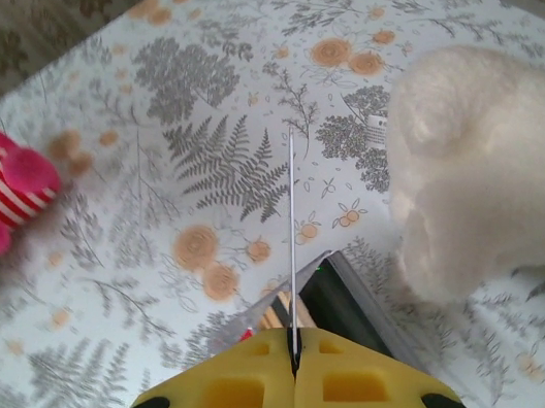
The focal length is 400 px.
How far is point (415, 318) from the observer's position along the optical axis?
277 millimetres

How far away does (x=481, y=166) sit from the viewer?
0.193 metres

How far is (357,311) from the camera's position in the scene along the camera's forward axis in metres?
0.221

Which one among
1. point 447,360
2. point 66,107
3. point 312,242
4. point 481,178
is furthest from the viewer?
point 66,107

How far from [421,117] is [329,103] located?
0.188 meters

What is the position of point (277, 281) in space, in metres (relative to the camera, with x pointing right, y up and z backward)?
(0.004, -0.061, -0.316)

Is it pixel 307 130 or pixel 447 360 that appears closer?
pixel 447 360

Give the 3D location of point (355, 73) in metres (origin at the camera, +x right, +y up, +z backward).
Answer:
(0.081, 0.128, -0.389)

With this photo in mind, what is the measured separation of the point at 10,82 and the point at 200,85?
32.4 centimetres

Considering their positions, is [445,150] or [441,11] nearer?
[445,150]

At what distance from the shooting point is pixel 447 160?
0.205m

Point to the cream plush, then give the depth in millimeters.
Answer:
(503, 166), 188 millimeters

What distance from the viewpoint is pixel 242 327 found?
0.306 m

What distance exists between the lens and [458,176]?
19.5cm

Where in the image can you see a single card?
[291,217]

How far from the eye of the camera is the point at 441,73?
209mm

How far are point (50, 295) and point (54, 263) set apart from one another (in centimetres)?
3.0

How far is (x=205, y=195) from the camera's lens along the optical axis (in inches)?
14.57

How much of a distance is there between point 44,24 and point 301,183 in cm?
45.2
